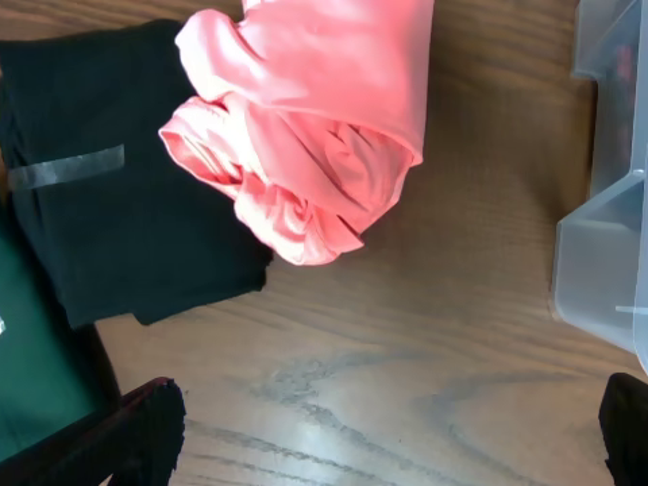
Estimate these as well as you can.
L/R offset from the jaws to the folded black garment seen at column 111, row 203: 15 cm left
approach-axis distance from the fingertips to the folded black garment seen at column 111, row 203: 16 cm
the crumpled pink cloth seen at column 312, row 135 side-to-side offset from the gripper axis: 4 cm left
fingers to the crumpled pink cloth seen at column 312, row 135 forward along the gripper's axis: 18 cm
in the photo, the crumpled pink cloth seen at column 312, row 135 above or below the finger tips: above
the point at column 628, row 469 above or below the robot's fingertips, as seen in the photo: below
